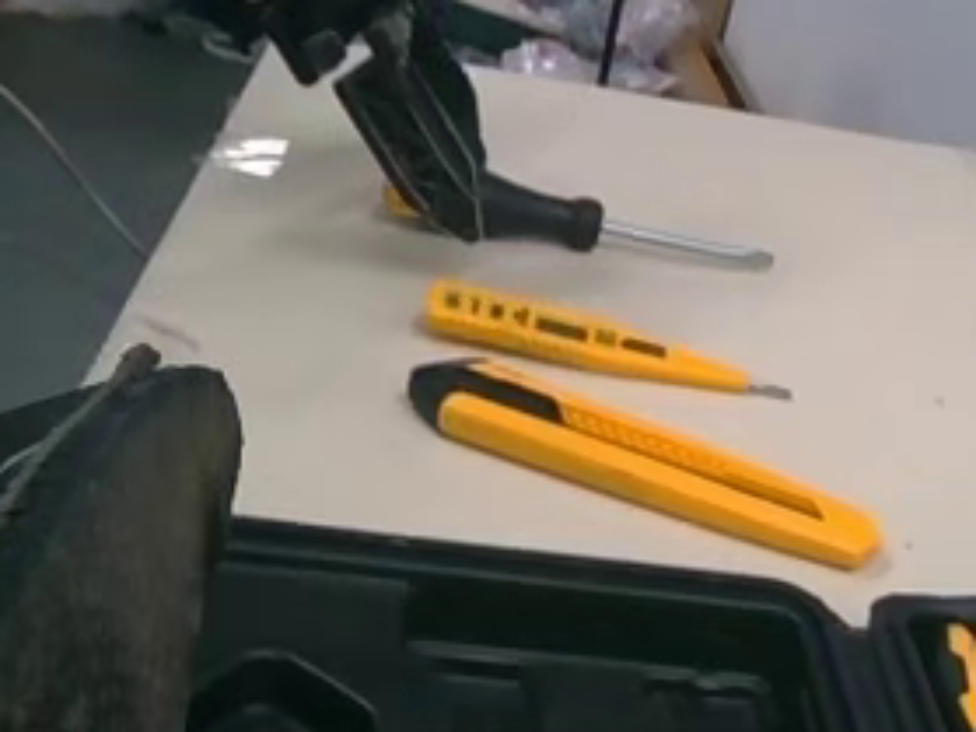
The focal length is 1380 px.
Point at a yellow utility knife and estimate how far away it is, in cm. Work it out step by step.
Pixel: (488, 404)
Opposite edges: (410, 378), (878, 543)
Span in pixels = √((878 - 410)² + (543 - 378)²) = 496 px
Physical span ≈ 14.2 cm
Depth = focal length · physical span / span in pixels = 1380 · 14.2 / 496 = 39.5 cm
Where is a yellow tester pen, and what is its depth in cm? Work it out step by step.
Pixel: (557, 334)
Opposite edges: (429, 305), (750, 378)
Span in pixels = √((750 - 429)² + (378 - 305)²) = 329 px
Physical span ≈ 10.8 cm
Depth = focal length · physical span / span in pixels = 1380 · 10.8 / 329 = 45.3 cm
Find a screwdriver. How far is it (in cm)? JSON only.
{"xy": [505, 211], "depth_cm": 50.5}
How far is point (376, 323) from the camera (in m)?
0.448
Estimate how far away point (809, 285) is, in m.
0.547
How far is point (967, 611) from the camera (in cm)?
32.2
